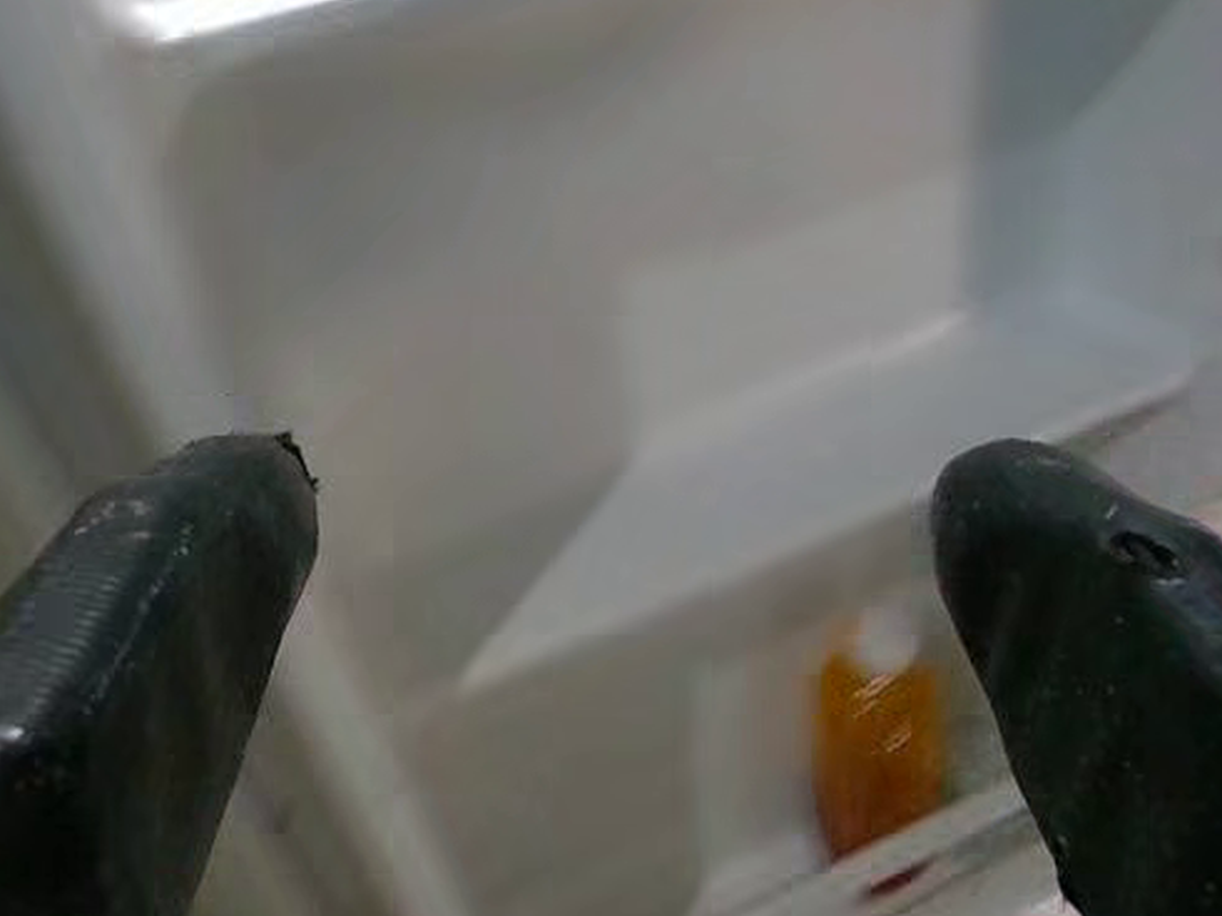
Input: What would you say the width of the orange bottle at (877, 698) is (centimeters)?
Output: About 6.3 cm.
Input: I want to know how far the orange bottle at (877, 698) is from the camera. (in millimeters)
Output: About 501 mm from the camera.
